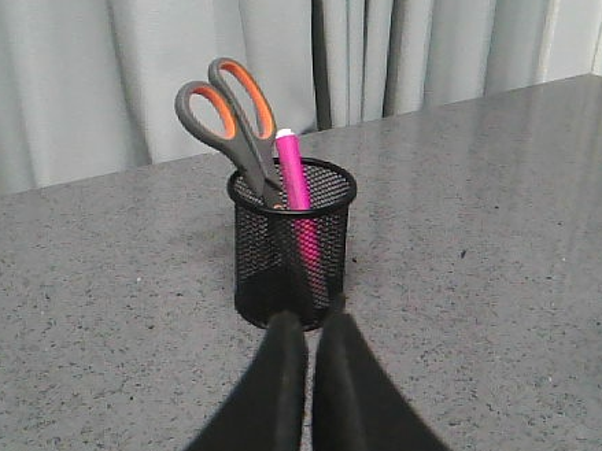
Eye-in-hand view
Along the viewing direction, how far away is the spot at pixel column 88, row 74? (Unit: inches) A rough figure will do.
24 in
Camera distance of the spot at pixel column 328, row 152? (Unit: inches) A rough figure will do.
30 in
Please tell me the depth of the spot at pixel column 483, row 113 as seen from the camera. (Unit: inches) A rough figure will do.
35 in
Give an estimate of the distance between the spot at pixel column 579, row 169 and the spot at pixel column 88, row 74. (Unit: inches) A rough figure will do.
20 in
Quick one: depth of the spot at pixel column 579, row 169? (Unit: inches) A rough figure will do.
29 in
How far off is the spot at pixel column 436, row 204 from whoever took this picture? (Unit: inches) A rough figure will do.
26 in
Which one is less deep in the scene, the spot at pixel column 209, row 21 or the spot at pixel column 438, row 446?
the spot at pixel column 438, row 446
